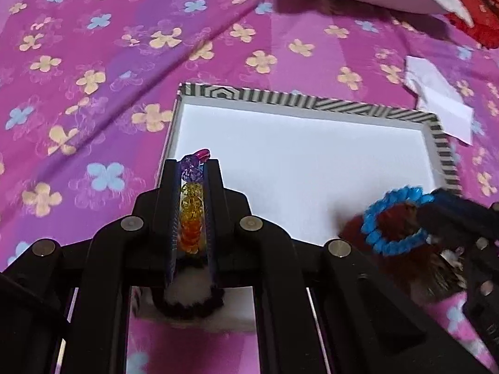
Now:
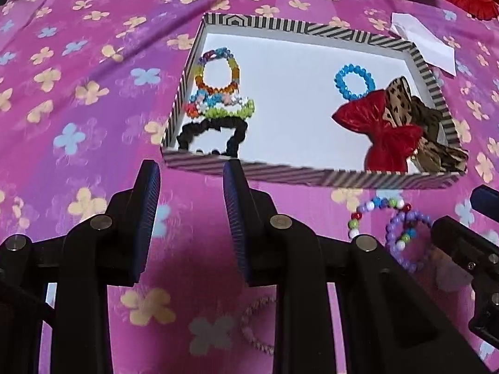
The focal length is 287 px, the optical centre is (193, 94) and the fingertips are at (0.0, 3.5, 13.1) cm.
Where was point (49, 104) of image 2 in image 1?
out of view
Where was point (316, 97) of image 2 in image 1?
[322, 199]
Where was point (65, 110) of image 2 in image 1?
[15, 222]
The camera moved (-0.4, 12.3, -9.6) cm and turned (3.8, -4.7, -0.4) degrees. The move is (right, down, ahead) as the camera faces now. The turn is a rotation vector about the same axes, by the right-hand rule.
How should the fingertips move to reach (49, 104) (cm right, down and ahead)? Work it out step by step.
Same point in image 1: out of view, so can't triangulate
Depth by eye ≈ 32.5 cm
Right of the camera ≈ -17.9 cm
Down from the camera ≈ 1.3 cm
From the fingertips = (right, down, depth) − fingertips = (-17.9, 1.3, 32.5) − (0.0, 3.5, 13.1) = (-17.9, -2.2, 19.4) cm
Between the fingers? no
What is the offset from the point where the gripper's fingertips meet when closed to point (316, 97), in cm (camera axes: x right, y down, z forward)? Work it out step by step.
Same point in image 1: (322, 199)
Lens distortion: too large to triangulate
Depth by eye ≈ 32.4 cm
Right of the camera ≈ 14.9 cm
Down from the camera ≈ 0.4 cm
From the fingertips = (right, down, depth) − fingertips = (14.9, 0.4, 32.4) − (0.0, 3.5, 13.1) = (14.9, -3.1, 19.3) cm
Between the fingers? no
